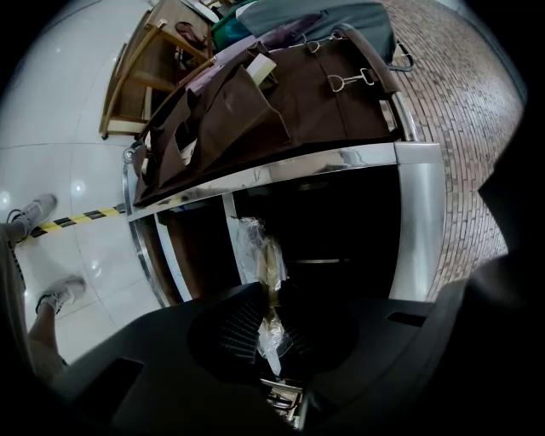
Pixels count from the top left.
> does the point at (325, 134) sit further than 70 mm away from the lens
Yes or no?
Yes.
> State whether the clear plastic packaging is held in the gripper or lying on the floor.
Held in the gripper
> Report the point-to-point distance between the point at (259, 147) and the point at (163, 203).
236 mm.
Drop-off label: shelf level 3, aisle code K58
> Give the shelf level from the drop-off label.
Level 3
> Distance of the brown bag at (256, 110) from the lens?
129 mm.
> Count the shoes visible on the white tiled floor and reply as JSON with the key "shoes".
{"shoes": 2}
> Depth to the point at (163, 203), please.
235 mm.
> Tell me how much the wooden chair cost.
Can't tell from the photo
